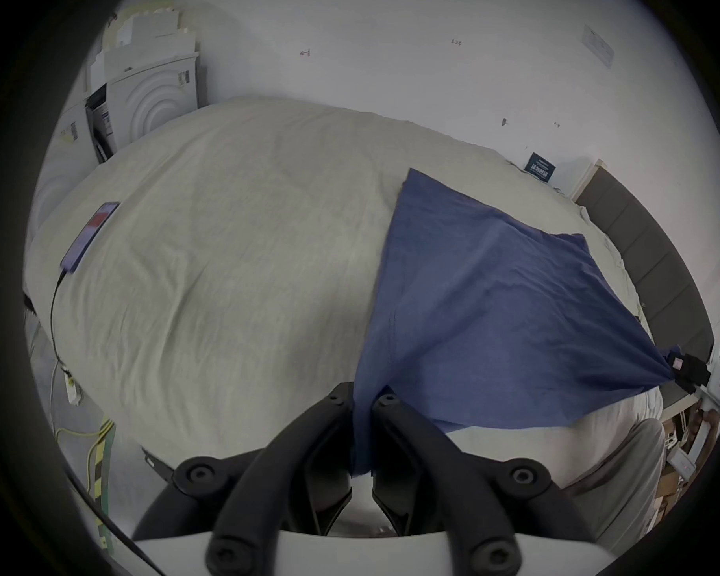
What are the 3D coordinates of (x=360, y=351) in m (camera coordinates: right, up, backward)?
(0.001, -0.056, -0.193)

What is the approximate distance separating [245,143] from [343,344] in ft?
1.567

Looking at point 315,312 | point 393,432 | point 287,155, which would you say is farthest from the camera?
point 287,155

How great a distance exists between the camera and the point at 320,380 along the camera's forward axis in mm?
173

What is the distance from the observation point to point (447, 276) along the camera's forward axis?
0.228 m

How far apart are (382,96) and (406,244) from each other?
96.5 centimetres

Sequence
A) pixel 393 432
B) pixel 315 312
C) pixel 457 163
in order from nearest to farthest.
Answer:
pixel 393 432 < pixel 315 312 < pixel 457 163

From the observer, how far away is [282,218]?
0.269m

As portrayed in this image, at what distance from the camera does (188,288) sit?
18.9 centimetres

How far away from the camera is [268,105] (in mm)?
647

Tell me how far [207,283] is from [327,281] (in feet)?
0.424

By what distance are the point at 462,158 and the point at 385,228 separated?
51.9 centimetres

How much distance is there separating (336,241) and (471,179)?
0.433 m

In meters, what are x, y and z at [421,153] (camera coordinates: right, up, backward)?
(0.161, 0.354, -0.503)

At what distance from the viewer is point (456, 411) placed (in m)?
0.161

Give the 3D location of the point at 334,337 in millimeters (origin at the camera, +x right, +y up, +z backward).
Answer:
(-23, -45, -196)

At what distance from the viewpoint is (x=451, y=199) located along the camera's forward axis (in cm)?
33.5

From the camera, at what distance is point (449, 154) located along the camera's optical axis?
568 mm

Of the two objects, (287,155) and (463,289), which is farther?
(287,155)

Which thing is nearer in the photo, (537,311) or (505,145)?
(537,311)

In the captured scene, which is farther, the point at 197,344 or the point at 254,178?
the point at 254,178

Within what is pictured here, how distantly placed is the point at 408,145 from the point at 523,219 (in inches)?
14.00

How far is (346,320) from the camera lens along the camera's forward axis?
0.208 m
